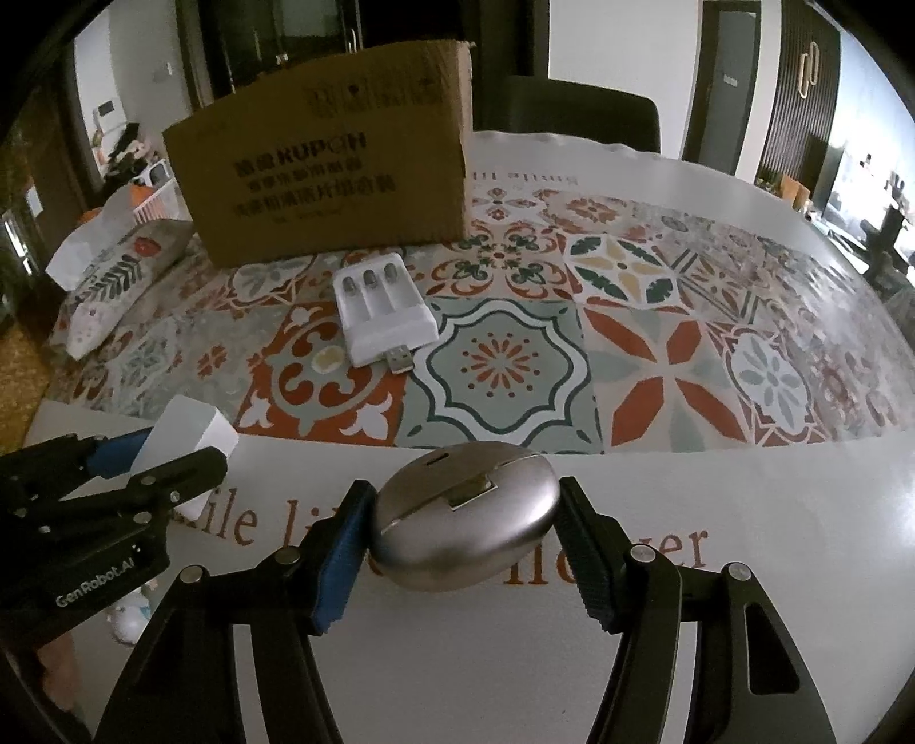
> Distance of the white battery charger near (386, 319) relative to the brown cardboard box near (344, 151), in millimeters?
About 122 mm.
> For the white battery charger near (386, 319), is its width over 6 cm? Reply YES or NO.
NO.
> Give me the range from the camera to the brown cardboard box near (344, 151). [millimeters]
It's 176 mm away.
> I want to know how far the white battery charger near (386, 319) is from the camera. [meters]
Somewhere near 0.171 m.
